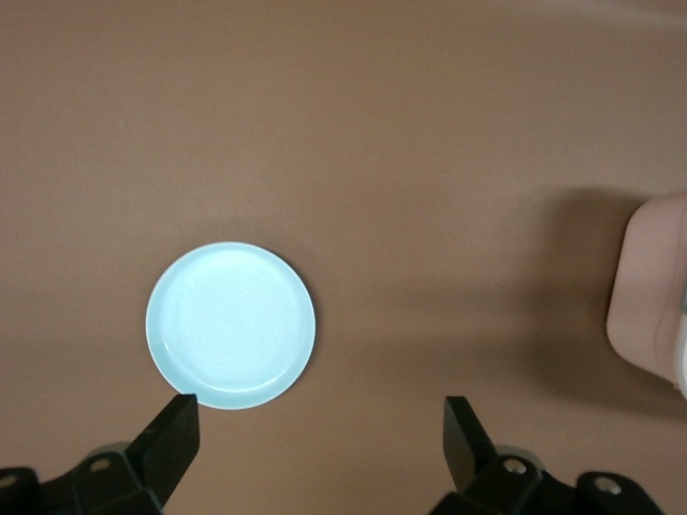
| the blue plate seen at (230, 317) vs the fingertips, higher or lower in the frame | higher |
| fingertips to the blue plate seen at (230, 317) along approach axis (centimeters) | 30.6 |
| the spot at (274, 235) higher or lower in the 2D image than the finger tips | higher |
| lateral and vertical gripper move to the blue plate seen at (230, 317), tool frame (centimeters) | left by 12.3 / down by 2.7 |
